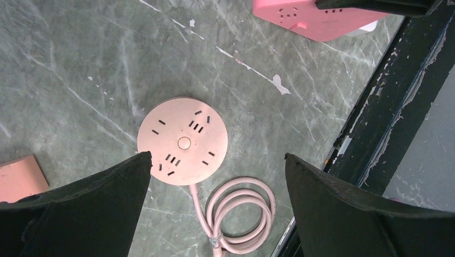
<question>If someone pokes the left side of the long pink block at (22, 180) from the camera's perspective, does it slide farther or closer with respect to the round pink socket hub?
1: farther
2: closer</question>
<answer>2</answer>
<question>From the viewpoint of someone looking out from the camera, is the long pink block at (22, 180) on their right or left?
1: right
2: left</question>
<answer>2</answer>
